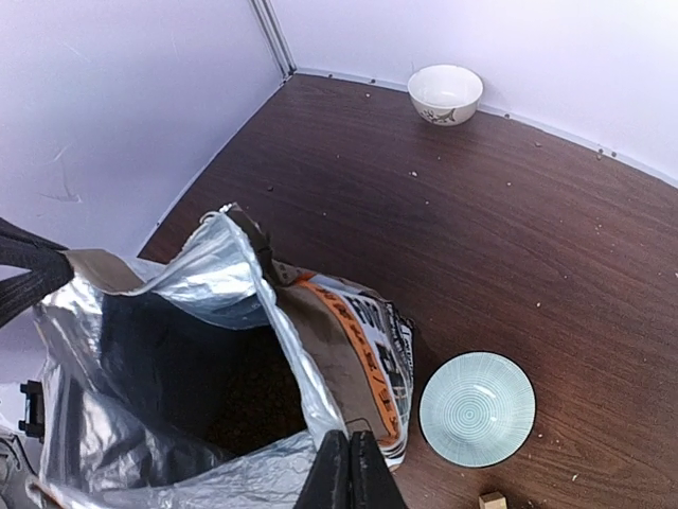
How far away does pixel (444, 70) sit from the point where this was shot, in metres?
Approximately 0.524 m.
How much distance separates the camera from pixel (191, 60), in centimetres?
Approximately 55.5 cm.
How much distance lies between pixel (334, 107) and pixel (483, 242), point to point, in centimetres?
Approximately 36.9 cm.
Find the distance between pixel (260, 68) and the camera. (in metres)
Approximately 0.696 m.
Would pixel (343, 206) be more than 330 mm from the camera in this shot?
Yes.
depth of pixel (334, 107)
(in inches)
Approximately 24.5 in.
